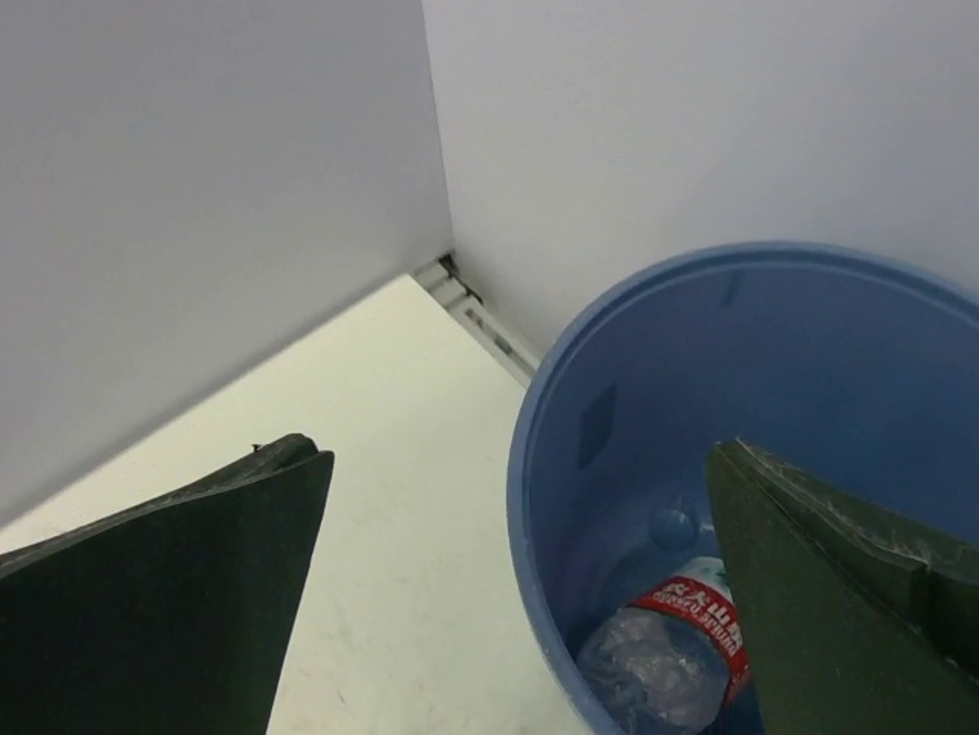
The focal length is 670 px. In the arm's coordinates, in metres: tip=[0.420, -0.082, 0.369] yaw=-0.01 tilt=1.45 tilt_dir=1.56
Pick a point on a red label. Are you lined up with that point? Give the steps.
Red label: pixel (683, 597)
Where the gripper would land if it went straight down: (522, 573)
Gap right in the picture ~ 0.082 m
Gap up in the picture ~ 0.021 m, after correcting for the viewing angle (in raw pixels, the point is below the landing spot)
Picture right, in the arm's axes = (cos(yaw), sin(yaw)) = (cos(-0.01), sin(-0.01)) = (1.000, -0.010)
Picture up, in the arm's axes = (-sin(yaw), cos(yaw)) = (0.010, 1.000)
Move = gap right * picture right + gap up * picture up = 0.082 * (1.000, -0.010) + 0.021 * (0.010, 1.000) = (0.082, 0.020) m
New position = tip + move = (0.420, -0.082) + (0.082, 0.020) = (0.502, -0.062) m
Length of the move = sqrt(0.082**2 + 0.020**2) = 0.084 m
Lined up (within 0.02 m)? 0.084 >= 0.02, so no
